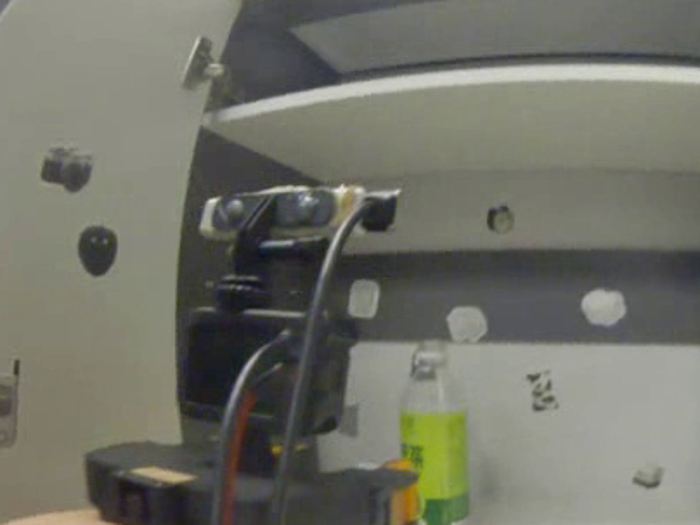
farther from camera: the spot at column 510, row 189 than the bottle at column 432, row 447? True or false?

true

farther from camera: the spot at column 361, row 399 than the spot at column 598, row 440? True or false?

true

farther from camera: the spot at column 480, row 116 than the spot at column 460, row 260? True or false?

false

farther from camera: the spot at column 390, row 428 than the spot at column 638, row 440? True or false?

true

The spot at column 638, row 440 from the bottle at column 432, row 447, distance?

28.0 cm

